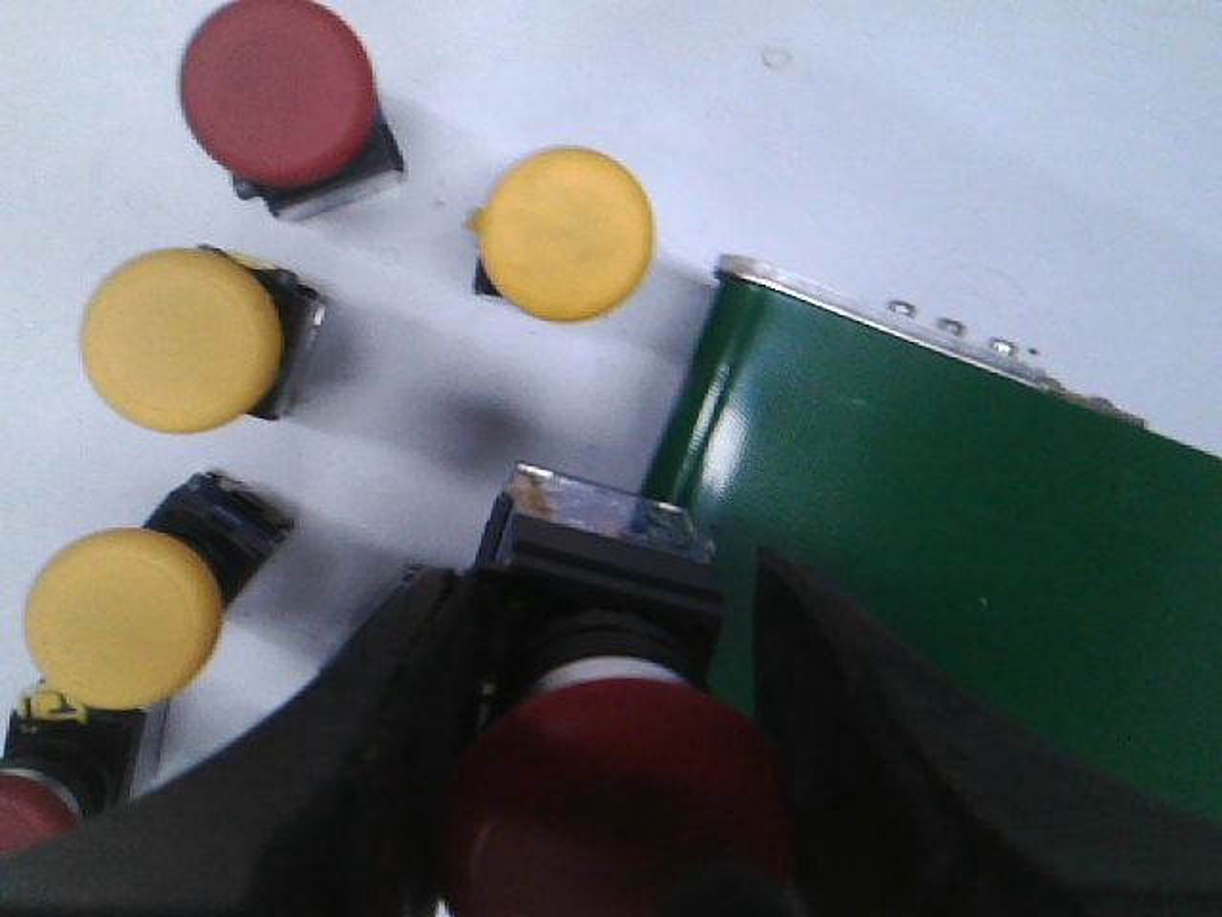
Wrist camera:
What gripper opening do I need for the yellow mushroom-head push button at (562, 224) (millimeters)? 38 millimeters.
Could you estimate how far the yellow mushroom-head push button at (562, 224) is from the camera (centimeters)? 20.2 centimeters.
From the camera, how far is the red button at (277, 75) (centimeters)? 19.0 centimeters.
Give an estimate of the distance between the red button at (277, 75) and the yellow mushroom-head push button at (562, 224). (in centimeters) 6.4 centimeters.
